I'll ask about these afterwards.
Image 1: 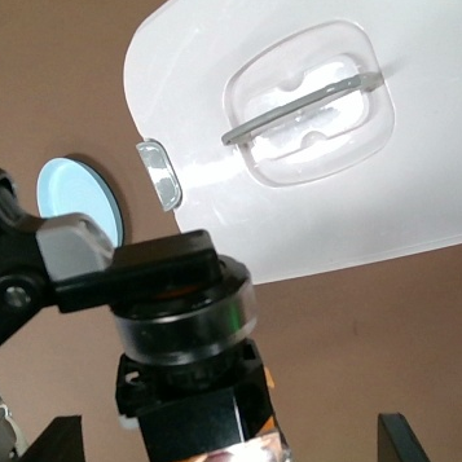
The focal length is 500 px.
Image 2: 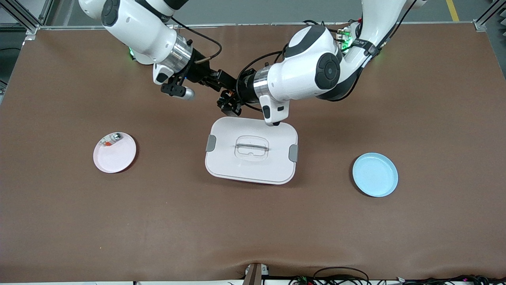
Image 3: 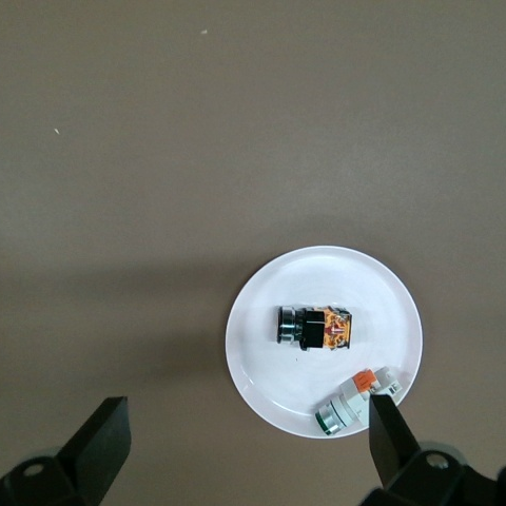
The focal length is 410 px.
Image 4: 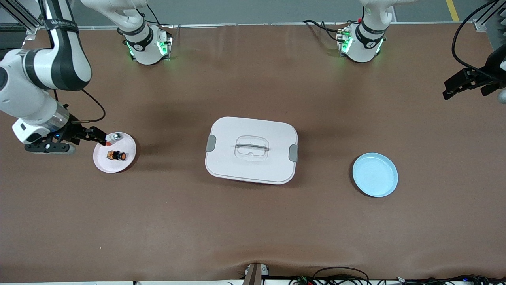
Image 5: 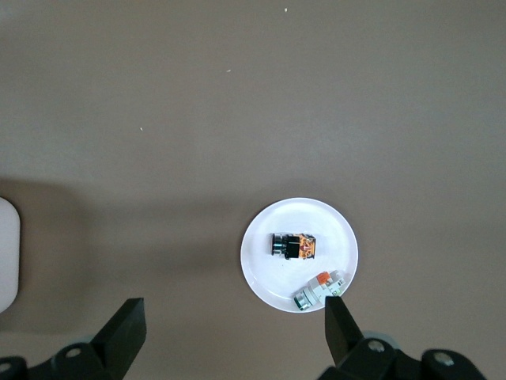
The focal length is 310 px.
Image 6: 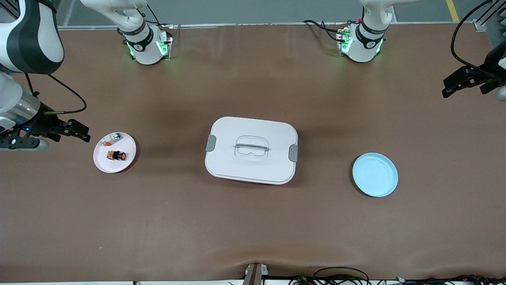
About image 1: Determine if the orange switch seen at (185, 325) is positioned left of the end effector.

Yes.

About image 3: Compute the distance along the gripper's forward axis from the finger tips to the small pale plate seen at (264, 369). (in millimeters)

226 millimetres from the fingertips.

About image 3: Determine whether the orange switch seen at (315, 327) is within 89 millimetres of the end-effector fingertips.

No.

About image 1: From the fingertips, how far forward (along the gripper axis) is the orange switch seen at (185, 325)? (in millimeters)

19 millimetres more.

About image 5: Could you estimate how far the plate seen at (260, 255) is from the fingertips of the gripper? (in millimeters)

It measures 336 millimetres.

